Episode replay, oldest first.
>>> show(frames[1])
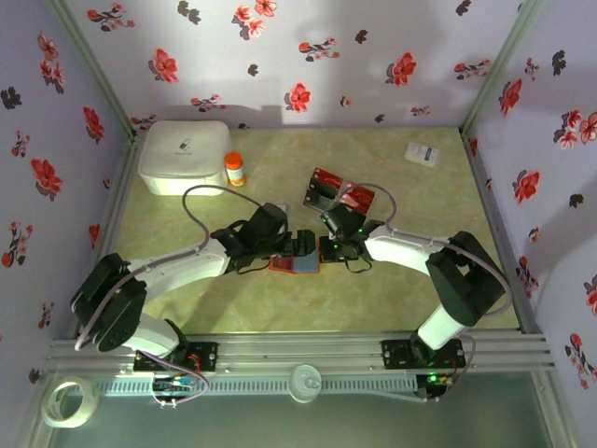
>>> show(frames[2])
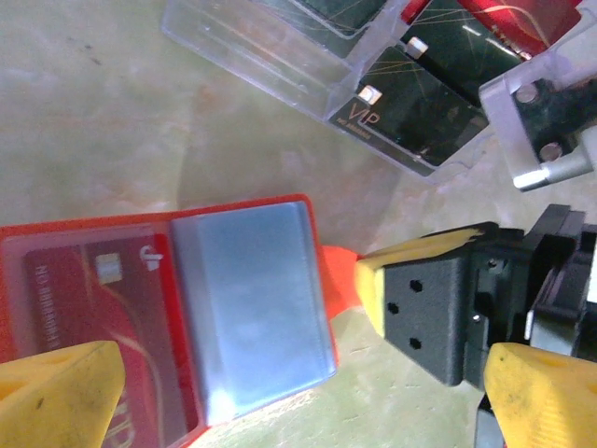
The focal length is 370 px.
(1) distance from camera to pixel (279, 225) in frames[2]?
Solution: 18.1 cm
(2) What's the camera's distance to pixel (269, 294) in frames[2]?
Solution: 17.5 cm
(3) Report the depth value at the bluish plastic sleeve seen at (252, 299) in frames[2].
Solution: 17.1 cm
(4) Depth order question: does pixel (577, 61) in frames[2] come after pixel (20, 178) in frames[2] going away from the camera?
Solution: no
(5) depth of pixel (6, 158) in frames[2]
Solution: 14.7 cm
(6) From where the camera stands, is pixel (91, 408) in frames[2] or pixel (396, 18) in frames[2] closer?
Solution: pixel (91, 408) in frames[2]
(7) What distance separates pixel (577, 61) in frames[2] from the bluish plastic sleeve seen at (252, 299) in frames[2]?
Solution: 14.6 cm
